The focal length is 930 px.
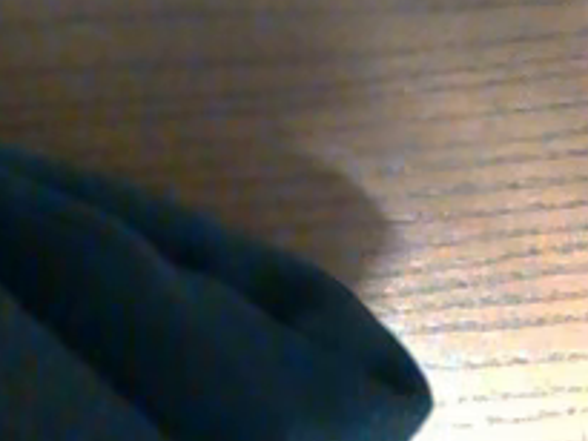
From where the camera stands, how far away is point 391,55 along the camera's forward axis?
14.4 cm

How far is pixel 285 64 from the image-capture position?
14.3cm

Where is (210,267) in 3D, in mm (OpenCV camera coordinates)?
(-12, 7, 137)

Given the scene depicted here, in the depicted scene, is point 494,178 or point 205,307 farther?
point 494,178

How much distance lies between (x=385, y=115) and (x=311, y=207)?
0.02 meters

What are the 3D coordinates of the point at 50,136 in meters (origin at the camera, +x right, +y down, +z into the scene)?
(-0.036, -0.013, 0.141)

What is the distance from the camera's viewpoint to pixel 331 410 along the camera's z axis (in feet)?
0.42

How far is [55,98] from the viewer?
14.0 cm

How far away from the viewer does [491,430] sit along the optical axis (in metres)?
0.15

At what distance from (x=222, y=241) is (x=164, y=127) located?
0.02 metres

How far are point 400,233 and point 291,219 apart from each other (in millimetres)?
17

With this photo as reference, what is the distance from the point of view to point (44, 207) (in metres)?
0.12

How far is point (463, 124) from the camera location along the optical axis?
5.75 inches

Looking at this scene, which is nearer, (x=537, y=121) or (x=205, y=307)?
(x=205, y=307)

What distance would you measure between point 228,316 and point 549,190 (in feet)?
0.19

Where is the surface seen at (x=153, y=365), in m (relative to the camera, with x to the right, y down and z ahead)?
(-0.018, 0.019, 0.119)

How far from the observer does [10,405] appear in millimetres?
72

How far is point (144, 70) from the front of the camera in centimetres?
14.1

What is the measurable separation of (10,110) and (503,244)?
79 mm
